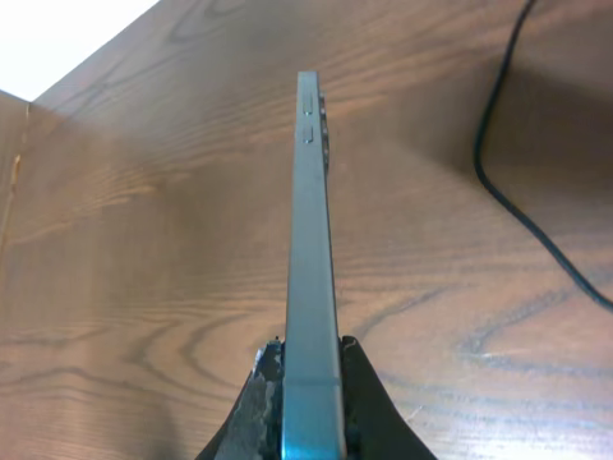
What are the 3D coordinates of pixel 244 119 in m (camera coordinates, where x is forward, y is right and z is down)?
(0.488, -0.073, -0.130)

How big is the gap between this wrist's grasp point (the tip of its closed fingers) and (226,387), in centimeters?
35.1

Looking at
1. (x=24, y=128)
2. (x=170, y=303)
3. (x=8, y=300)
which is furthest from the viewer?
(x=24, y=128)

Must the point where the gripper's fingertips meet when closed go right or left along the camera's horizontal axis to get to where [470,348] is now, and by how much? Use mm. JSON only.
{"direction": "right", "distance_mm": 117}

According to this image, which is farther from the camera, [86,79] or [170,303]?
[86,79]

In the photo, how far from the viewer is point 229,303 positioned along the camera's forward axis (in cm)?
43.7

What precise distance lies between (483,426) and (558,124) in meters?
0.216

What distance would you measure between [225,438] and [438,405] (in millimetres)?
278

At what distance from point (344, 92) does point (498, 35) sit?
14.3 cm

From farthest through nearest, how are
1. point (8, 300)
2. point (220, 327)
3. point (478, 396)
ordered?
point (8, 300) > point (220, 327) > point (478, 396)

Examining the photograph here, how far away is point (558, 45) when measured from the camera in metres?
0.305

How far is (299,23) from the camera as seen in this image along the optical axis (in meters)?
0.471

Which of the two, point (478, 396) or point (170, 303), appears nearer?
point (478, 396)

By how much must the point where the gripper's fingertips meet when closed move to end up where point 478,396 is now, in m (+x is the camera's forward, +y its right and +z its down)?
(0.189, 0.119, 0.080)

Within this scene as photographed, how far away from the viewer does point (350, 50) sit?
0.418 metres

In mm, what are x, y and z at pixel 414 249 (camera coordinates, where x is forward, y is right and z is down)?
(334, 87, 16)

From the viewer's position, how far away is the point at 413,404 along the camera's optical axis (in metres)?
0.308

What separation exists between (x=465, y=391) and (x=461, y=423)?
0.022 meters

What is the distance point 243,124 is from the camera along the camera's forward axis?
48.6 cm

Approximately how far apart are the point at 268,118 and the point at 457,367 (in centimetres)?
31.7

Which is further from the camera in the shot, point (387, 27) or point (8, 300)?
point (8, 300)

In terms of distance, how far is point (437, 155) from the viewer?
1.118 feet

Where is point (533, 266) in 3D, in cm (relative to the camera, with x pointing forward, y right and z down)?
(28.3, 15.5, 2.5)

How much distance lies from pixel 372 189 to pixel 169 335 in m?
0.292

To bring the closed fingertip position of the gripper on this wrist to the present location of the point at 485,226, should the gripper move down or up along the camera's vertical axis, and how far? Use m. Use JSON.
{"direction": "up", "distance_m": 0.037}

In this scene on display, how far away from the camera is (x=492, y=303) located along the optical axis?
29.2cm

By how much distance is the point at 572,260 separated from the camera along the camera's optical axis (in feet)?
0.888
